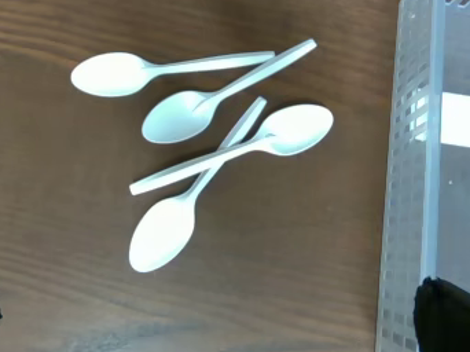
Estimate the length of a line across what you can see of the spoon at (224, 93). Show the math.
True span ≈ 15.4 cm
Edge pixels: (143, 135), (304, 54)
Apparent span = √((304 - 143)² + (135 - 54)²) = 180 px
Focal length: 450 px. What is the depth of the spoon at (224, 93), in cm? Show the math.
Distance = focal length × true span / apparent span = 450 × 15.4 / 180 = 38.5 cm
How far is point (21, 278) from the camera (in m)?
0.332
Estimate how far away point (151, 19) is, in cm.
38.4
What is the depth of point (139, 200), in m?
0.348
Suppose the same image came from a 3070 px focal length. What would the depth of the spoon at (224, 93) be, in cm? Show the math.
Distance = focal length × true span / apparent span = 3070 × 15.4 / 180 = 262.7 cm
